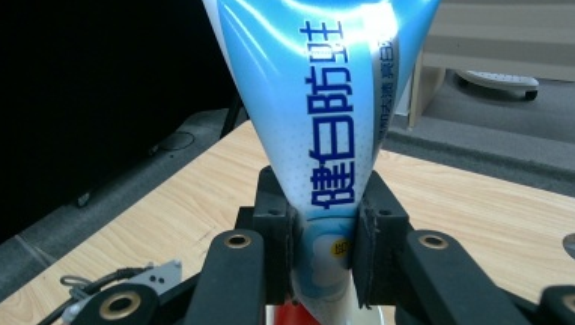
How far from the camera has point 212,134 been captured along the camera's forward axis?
6.083 ft

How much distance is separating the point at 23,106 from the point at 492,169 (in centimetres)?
180.0

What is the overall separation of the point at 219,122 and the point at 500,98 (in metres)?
1.575

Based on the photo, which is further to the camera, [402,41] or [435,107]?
[435,107]

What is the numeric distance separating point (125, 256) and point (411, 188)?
0.397m

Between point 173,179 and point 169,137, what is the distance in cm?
142.5

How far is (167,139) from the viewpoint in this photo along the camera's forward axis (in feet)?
6.117

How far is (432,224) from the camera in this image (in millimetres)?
404

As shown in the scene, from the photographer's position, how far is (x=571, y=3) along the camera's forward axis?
1089 mm

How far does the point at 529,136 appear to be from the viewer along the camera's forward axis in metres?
1.493

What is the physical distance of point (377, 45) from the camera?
7.3 cm

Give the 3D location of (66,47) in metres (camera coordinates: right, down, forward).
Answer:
(-0.774, -0.404, 1.145)

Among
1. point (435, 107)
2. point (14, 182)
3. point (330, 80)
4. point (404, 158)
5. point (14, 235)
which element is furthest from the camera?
point (435, 107)

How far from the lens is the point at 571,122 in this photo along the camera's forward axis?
153.3cm

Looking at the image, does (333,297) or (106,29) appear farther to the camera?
(106,29)

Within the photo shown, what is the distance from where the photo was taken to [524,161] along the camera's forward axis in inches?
53.74

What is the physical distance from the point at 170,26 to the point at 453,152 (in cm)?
136.1

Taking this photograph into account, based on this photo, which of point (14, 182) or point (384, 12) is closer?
point (384, 12)

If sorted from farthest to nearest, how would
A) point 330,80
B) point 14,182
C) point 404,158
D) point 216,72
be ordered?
point 216,72, point 14,182, point 404,158, point 330,80

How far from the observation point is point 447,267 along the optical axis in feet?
0.202

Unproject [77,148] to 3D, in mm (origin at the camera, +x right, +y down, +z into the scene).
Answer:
(-859, -58, 1330)

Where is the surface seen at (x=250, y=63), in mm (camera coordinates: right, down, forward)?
(-8, -22, 73)

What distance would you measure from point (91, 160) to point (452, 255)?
159.7 centimetres
